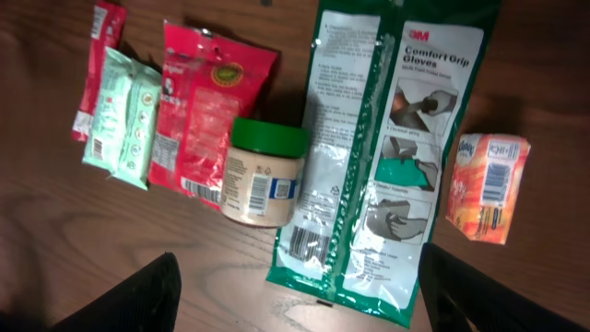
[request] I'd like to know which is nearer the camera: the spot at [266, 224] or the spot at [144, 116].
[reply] the spot at [266, 224]
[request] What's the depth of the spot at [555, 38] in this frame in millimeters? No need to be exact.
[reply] about 226 mm
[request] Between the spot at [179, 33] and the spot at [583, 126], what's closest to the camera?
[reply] the spot at [583, 126]
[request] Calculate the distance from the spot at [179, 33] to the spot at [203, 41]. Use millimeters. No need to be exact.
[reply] about 25 mm
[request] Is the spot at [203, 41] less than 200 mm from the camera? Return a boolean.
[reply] false
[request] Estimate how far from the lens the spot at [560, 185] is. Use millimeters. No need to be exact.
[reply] about 235 mm
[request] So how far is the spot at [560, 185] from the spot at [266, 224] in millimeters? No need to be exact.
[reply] about 236 mm
